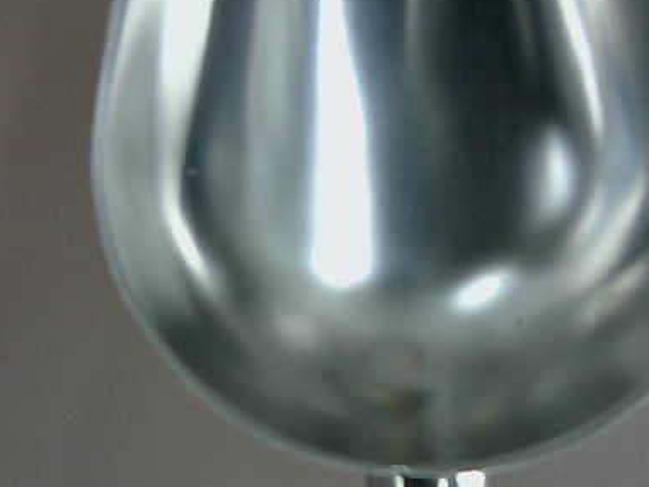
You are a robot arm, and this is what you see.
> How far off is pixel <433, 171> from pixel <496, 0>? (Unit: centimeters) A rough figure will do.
approximately 3 cm
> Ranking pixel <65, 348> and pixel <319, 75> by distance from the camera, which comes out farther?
pixel <65, 348>
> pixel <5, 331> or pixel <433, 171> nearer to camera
pixel <433, 171>
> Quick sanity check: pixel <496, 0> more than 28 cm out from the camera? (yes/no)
no
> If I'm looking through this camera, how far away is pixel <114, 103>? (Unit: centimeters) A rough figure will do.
approximately 14 cm
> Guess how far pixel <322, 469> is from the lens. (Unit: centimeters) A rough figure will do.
approximately 40 cm
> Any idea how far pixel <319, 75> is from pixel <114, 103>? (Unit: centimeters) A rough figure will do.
approximately 4 cm
